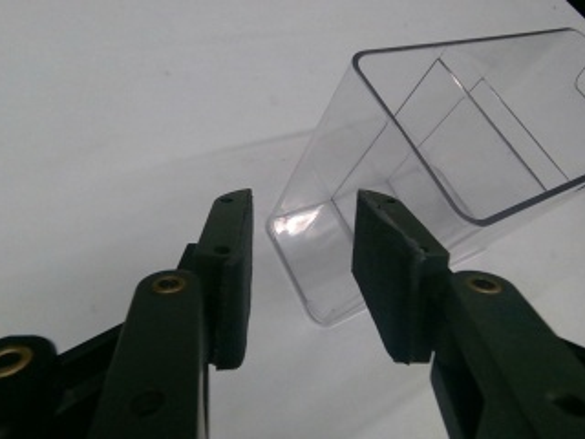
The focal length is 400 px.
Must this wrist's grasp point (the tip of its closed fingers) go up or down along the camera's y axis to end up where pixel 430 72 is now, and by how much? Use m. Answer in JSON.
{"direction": "up", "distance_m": 0.059}

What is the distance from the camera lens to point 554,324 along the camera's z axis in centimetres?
22.6

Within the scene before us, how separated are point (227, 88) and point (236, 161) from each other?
0.173ft

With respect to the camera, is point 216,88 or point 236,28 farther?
point 236,28

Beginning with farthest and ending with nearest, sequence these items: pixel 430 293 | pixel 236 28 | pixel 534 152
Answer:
pixel 236 28 → pixel 534 152 → pixel 430 293

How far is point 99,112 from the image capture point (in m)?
0.198

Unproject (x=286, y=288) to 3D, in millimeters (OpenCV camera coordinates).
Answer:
(-3, 32, 185)

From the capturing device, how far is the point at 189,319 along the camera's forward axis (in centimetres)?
6.4

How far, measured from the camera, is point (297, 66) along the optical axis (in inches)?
10.31

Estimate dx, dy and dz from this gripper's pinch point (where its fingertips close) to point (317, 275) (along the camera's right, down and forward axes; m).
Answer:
(0.005, 0.016, 0.056)

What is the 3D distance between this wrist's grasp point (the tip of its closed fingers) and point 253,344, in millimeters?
74

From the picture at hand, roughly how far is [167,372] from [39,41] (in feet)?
0.742

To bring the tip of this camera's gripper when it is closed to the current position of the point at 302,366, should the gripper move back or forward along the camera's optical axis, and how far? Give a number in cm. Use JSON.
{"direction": "forward", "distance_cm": 5.6}

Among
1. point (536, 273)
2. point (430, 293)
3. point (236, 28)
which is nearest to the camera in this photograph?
point (430, 293)

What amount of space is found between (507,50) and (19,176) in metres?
0.211

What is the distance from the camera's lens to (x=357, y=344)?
0.183 meters

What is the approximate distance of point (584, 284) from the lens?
9.79 inches

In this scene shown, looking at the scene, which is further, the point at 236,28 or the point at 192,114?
the point at 236,28

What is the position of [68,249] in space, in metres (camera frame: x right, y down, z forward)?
(-0.094, 0.013, 0.162)

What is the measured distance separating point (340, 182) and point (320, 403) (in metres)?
0.094

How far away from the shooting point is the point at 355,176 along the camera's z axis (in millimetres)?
130

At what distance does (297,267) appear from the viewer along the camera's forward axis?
0.596ft

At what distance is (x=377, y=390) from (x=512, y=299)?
0.398 feet

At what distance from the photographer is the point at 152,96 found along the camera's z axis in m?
0.213

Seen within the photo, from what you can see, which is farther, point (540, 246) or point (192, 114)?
point (540, 246)

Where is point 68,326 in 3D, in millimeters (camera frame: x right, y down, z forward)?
(-86, 41, 148)

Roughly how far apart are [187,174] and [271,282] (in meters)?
0.068
